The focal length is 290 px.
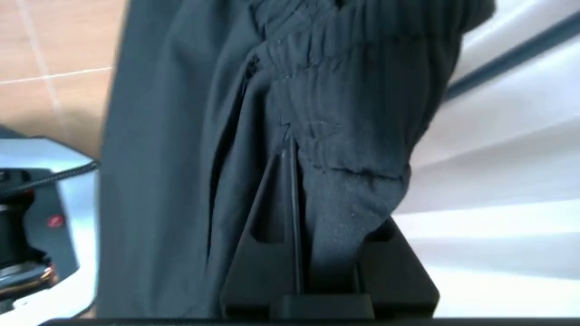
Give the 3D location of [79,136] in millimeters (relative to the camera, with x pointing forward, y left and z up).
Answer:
(997, 709, 88)

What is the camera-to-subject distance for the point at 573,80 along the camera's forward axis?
1.577 ft

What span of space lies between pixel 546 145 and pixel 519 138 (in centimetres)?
4.8

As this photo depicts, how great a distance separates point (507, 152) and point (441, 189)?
0.689ft

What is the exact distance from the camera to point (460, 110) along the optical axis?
26.21 inches

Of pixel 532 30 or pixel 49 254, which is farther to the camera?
pixel 49 254

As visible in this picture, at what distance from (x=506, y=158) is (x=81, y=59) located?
1.342 meters

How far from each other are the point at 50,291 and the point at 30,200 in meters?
0.224

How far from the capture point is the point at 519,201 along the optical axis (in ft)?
2.047

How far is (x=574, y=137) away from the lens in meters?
0.515

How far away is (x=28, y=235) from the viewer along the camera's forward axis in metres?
0.702

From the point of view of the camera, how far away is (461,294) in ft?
2.762

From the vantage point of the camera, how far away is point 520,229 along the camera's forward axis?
0.637m

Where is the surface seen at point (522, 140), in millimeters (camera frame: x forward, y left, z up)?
(592, -486, 43)

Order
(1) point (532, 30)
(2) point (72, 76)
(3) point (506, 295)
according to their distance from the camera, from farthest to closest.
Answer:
1. (2) point (72, 76)
2. (3) point (506, 295)
3. (1) point (532, 30)

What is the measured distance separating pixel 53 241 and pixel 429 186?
1.001 m

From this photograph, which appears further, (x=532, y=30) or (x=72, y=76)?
(x=72, y=76)

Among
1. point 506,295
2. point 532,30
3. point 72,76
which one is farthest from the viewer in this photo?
point 72,76

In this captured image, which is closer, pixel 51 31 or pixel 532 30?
pixel 532 30

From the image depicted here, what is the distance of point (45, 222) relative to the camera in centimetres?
71.5

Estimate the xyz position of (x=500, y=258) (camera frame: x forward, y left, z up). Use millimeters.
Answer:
(697, -520, -235)

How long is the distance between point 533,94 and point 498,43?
0.119 metres

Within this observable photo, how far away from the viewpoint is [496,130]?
63.6cm
